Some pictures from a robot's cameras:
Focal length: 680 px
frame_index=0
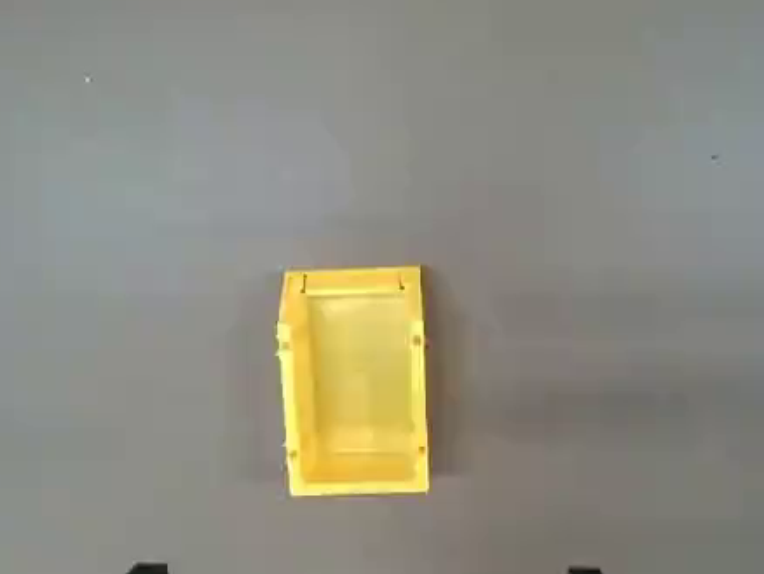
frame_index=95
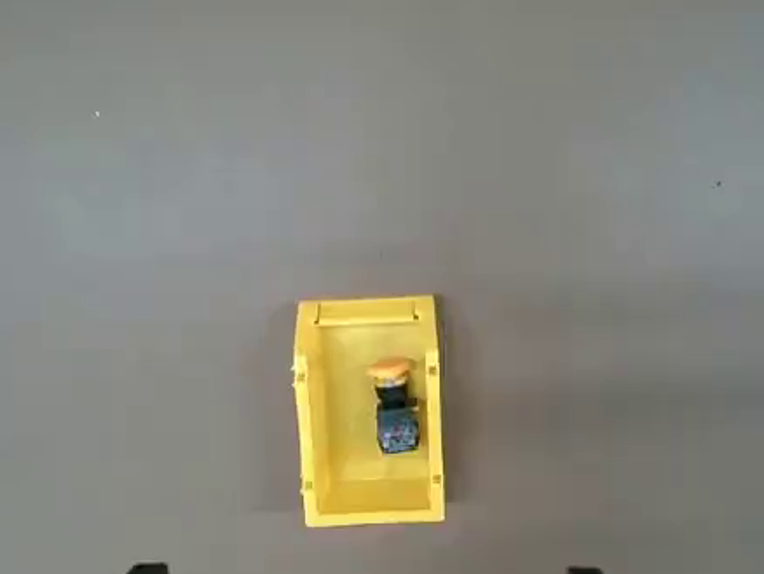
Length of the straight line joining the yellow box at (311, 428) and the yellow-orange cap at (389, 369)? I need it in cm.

It comes to 8.8 centimeters.

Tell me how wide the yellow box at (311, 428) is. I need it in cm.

Probably around 11.7 centimeters.

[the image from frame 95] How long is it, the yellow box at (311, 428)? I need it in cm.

It comes to about 18.6 centimeters.

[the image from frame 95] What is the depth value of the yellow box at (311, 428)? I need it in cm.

The yellow box at (311, 428) sits about 54.7 centimeters away.

